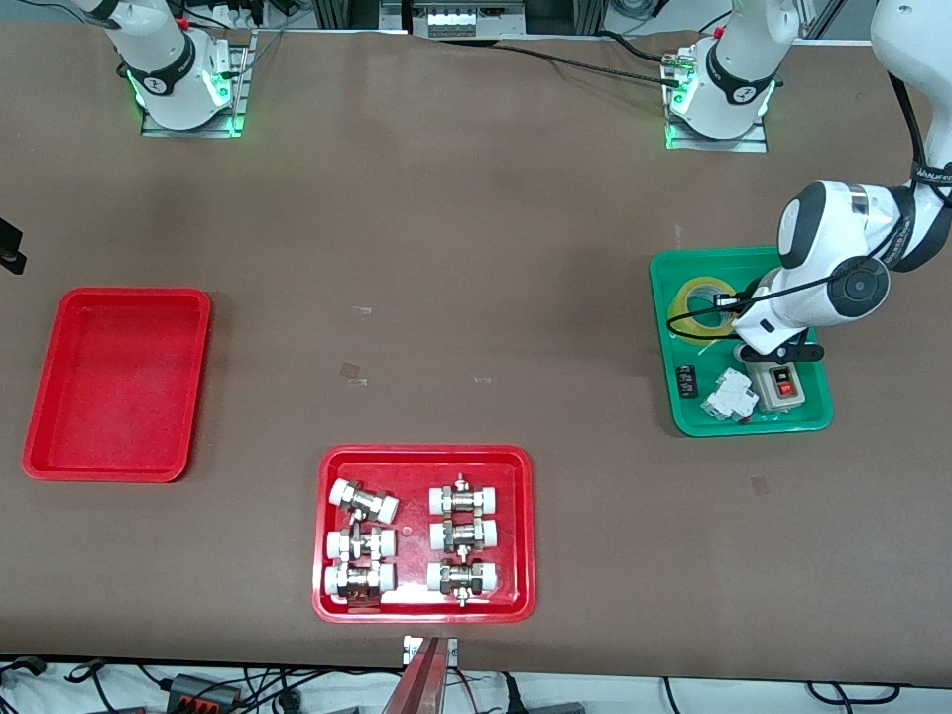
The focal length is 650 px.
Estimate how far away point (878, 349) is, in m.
1.122
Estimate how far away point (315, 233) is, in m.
1.199
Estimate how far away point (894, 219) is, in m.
0.754
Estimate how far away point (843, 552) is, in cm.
101.3
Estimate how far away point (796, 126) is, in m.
1.273
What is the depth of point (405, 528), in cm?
102.4
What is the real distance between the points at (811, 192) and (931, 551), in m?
0.640
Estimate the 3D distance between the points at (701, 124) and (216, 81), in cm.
95.2
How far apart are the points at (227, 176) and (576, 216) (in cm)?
66.8
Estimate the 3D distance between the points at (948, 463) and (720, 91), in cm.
73.8
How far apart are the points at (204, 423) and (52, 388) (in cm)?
26.8
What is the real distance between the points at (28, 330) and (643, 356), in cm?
107.6
